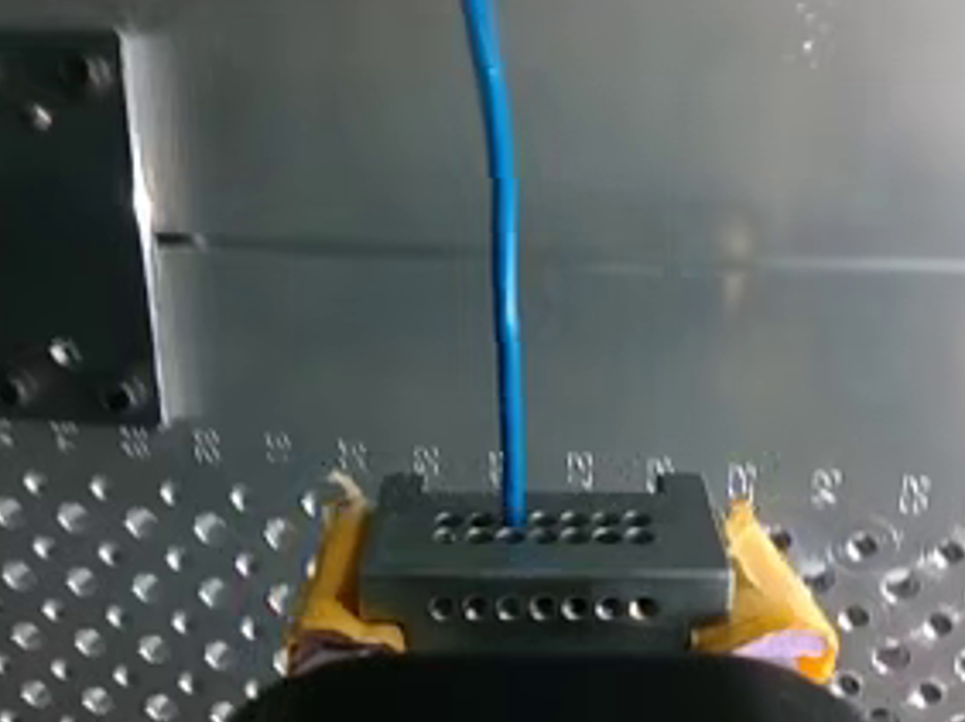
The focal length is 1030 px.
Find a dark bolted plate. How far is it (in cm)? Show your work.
Pixel: (49, 230)
Edges: (34, 33), (68, 418)
Size in the image = √((68 - 34)² + (418 - 33)²) = 386 px
Physical size ≈ 9.5 cm
Depth = focal length × physical size / size in the image = 1030 × 9.5 / 386 = 25.3 cm
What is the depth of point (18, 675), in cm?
30.8
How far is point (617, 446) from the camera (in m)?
0.255
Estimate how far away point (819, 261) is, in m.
0.234
